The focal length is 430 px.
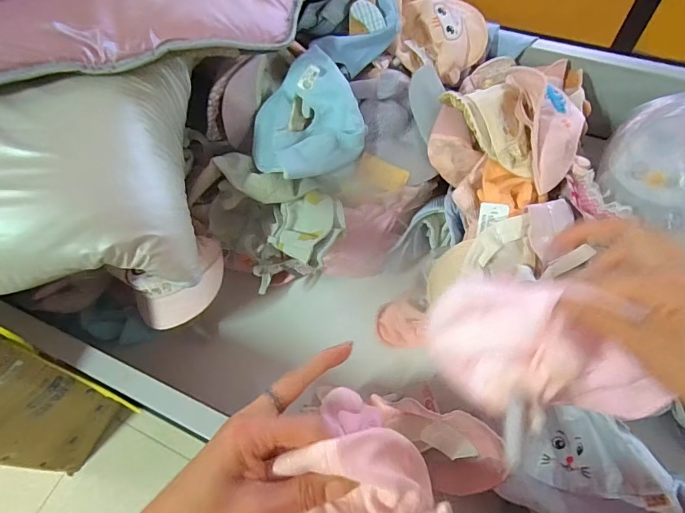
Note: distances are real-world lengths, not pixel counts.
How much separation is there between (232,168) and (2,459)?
3.092ft

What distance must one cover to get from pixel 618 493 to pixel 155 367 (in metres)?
0.61

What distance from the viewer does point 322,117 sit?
0.58m

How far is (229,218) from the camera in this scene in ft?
2.01

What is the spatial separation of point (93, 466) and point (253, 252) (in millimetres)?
1106

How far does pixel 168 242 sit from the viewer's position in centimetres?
45.9

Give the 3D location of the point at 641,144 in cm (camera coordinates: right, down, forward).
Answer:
(39.2, -14.7, 55.8)

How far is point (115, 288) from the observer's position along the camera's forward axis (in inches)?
26.23

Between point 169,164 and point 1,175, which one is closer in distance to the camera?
point 1,175

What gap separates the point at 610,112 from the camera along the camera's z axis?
0.76m

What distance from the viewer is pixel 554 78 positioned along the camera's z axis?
0.73m

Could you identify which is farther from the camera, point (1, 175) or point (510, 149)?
point (510, 149)

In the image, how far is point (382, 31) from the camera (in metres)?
0.62

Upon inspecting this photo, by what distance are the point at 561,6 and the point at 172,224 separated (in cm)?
214.5

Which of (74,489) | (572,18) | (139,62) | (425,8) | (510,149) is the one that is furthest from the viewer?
(572,18)

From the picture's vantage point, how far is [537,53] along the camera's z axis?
757mm

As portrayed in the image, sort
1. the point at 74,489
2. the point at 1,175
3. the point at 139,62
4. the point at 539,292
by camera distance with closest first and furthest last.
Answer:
the point at 539,292, the point at 1,175, the point at 139,62, the point at 74,489

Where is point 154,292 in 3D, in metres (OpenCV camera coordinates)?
(-0.254, 0.049, 0.576)

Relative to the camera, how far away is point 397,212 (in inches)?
24.71

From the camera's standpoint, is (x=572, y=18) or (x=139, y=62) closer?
(x=139, y=62)

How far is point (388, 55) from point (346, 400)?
0.58 meters

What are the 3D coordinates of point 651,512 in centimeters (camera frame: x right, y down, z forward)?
(29.5, 24.5, 40.7)

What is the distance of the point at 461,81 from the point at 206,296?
54.2 centimetres
